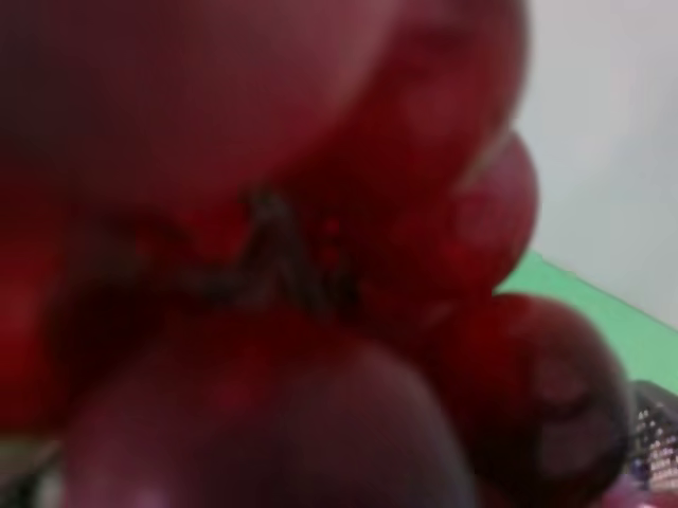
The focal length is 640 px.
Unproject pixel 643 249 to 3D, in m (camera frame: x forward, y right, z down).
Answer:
(0.397, 0.189, -0.006)

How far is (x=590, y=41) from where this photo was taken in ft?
1.14

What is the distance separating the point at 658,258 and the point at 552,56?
0.14m

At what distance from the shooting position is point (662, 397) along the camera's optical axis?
11.2 cm

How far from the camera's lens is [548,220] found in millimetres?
449

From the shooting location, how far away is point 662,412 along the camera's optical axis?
4.21 inches

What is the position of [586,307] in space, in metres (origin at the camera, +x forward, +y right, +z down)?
(0.438, 0.170, 0.033)

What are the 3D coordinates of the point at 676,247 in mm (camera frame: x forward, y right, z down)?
(377, 199, -7)

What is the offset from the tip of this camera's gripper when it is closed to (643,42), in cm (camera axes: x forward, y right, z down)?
(20.5, 15.0, -13.9)

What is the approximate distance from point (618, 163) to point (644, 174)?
0.054 ft

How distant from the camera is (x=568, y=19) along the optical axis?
13.83 inches

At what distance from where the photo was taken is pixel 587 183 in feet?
1.32

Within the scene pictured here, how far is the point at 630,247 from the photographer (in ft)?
1.33

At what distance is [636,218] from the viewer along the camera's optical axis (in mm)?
389

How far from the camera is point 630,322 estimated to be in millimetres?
424

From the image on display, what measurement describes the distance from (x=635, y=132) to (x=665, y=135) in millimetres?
17

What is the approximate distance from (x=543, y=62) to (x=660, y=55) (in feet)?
0.23

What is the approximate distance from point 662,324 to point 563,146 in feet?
0.44
